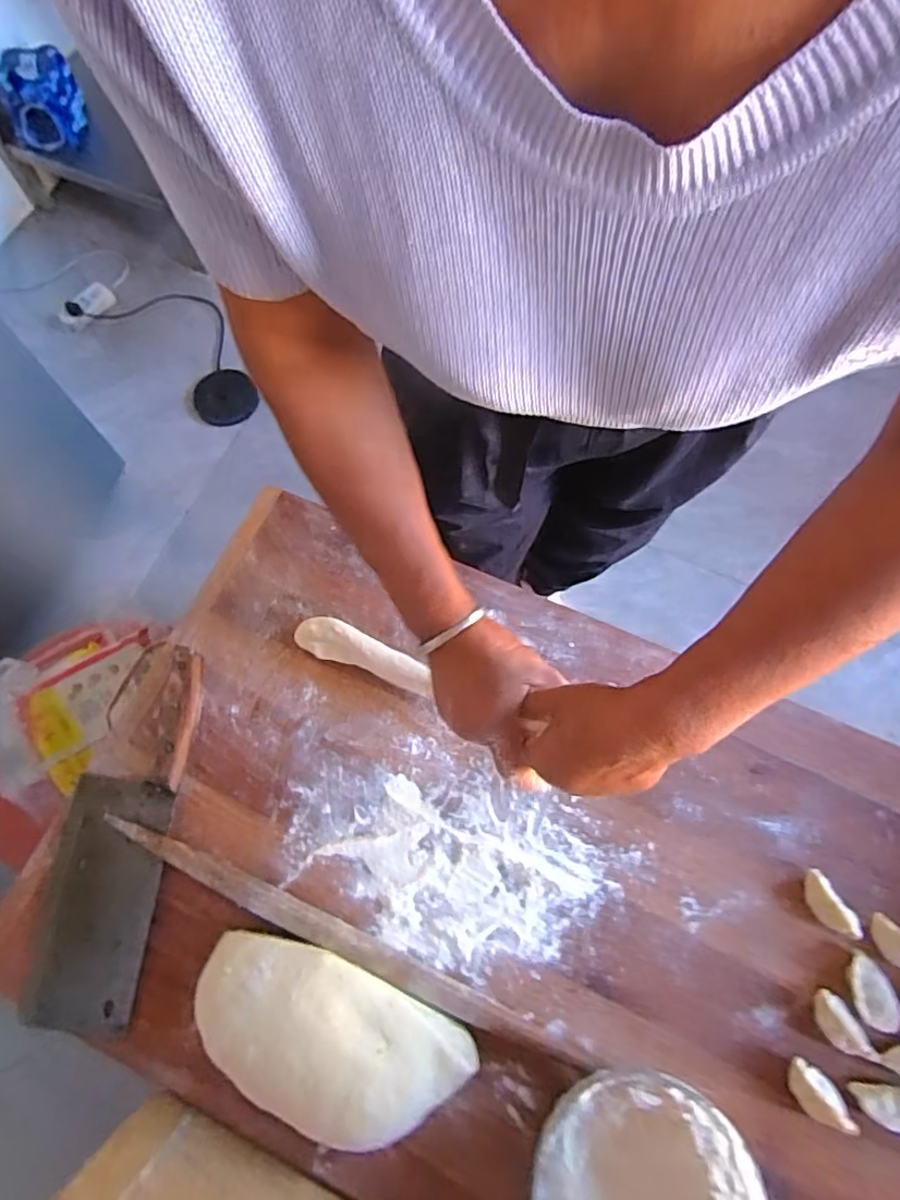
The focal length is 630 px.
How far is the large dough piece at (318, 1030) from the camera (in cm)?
46.7
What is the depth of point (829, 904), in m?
0.493
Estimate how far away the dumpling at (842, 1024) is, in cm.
47.6
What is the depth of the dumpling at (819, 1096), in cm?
46.3
